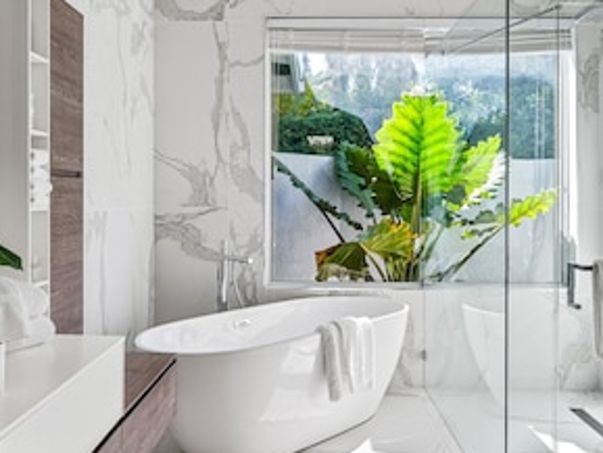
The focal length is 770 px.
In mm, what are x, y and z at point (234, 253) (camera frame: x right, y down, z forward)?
(-386, 153, 4409)

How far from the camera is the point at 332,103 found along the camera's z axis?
4.62 meters

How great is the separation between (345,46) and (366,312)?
5.06 ft

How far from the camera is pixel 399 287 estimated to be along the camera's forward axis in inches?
177

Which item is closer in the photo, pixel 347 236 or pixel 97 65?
pixel 97 65

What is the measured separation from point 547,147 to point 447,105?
4.53ft

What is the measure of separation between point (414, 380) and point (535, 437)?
1632 mm

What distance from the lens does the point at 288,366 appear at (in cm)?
318

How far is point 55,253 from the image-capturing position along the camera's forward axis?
2.38 m

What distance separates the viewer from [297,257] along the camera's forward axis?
4.64 metres

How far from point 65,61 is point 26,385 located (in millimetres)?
1275

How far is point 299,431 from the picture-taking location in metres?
3.34

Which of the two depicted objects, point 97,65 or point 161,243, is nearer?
point 97,65

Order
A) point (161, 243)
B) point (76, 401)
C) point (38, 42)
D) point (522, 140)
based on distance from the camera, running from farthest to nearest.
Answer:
point (161, 243)
point (522, 140)
point (38, 42)
point (76, 401)

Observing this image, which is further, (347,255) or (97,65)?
(347,255)

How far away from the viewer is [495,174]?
3072mm

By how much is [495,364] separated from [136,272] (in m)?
1.87

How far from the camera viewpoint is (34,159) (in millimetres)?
2136

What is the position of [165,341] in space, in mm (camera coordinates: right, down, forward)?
(-636, 533, 3600)

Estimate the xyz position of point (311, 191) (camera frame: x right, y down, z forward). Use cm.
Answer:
(6, -22, 465)

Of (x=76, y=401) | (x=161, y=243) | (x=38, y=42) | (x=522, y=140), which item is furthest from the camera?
(x=161, y=243)

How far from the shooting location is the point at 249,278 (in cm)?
439

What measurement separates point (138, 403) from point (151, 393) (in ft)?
0.45
